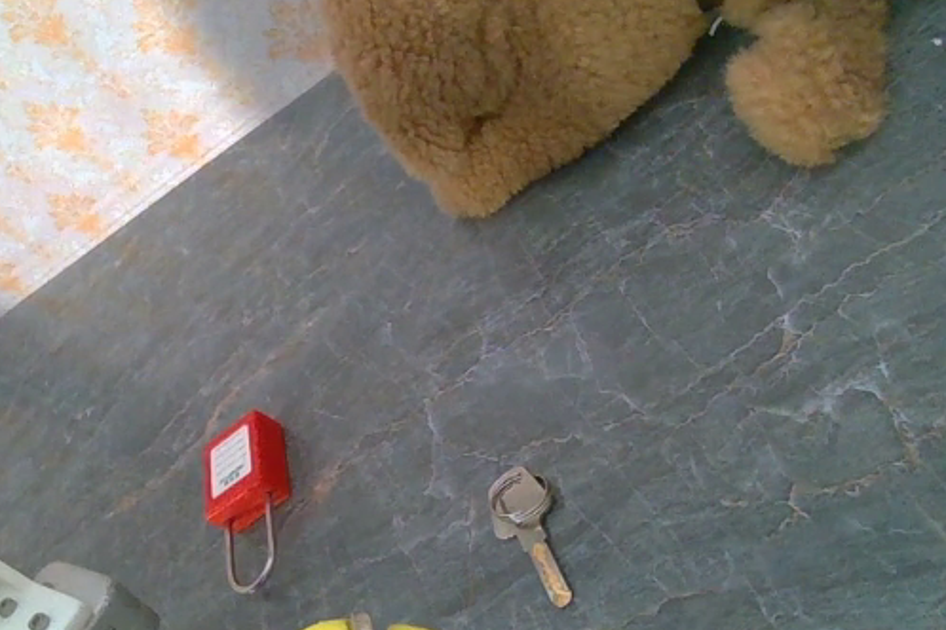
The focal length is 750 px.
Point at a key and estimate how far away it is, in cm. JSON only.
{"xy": [521, 498], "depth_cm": 25.8}
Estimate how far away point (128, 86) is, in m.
0.56
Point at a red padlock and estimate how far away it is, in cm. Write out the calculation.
Position in the image: (247, 479)
Edges: (205, 504), (283, 501)
Apparent span = √((283 − 205)² + (504 − 501)²) = 78 px
Physical span ≈ 3.7 cm
Depth = focal length × physical span / apparent span = 750 × 3.7 / 78 = 35.6 cm
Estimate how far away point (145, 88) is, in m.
0.56
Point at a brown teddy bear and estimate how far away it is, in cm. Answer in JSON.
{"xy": [492, 55], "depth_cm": 27.3}
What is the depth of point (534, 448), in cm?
27.0
